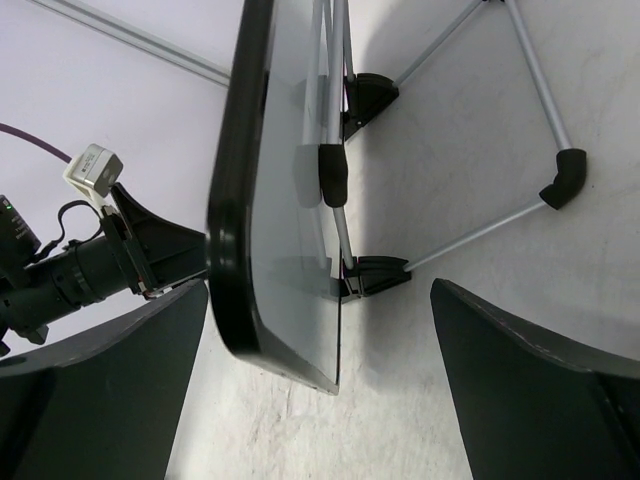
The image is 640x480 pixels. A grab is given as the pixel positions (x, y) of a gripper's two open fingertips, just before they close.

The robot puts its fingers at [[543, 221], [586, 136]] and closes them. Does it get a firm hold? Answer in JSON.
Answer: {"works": true}

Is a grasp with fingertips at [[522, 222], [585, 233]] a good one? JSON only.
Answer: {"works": false, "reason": "misses"}

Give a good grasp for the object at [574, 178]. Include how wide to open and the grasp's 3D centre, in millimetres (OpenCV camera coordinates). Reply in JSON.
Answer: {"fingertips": [[544, 220], [593, 138]], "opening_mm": 38, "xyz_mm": [105, -28, 165]}

